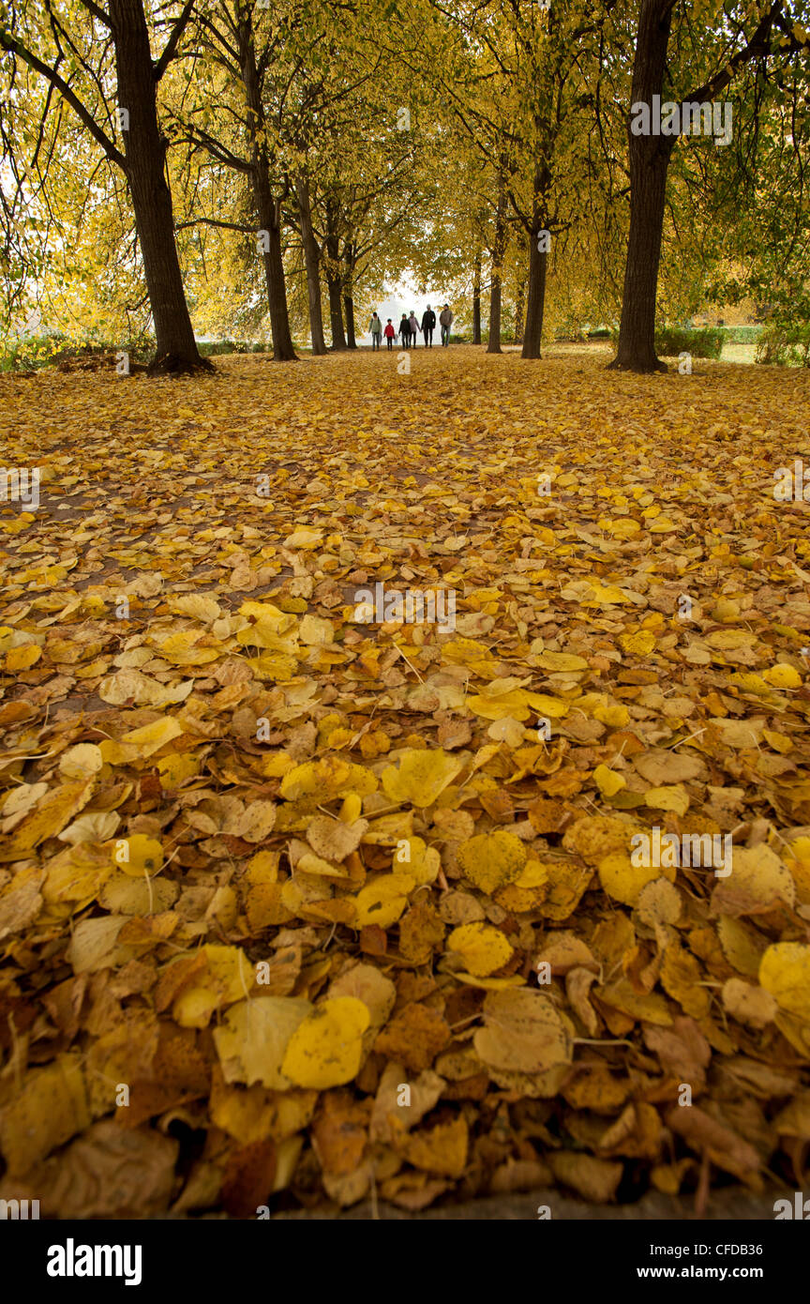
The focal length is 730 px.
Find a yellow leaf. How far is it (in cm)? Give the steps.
Pixel: (327, 1043)
Opposite edges: (298, 1085), (358, 1000)
Apparent span = √((358 - 298)² + (1085 - 1000)²) = 104 px
Actual span ≈ 6.5 cm
Depth = focal length × actual span / apparent span = 730 × 6.5 / 104 = 45.6 cm
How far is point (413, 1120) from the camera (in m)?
0.446
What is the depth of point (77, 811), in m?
0.544
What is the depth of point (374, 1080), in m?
0.456
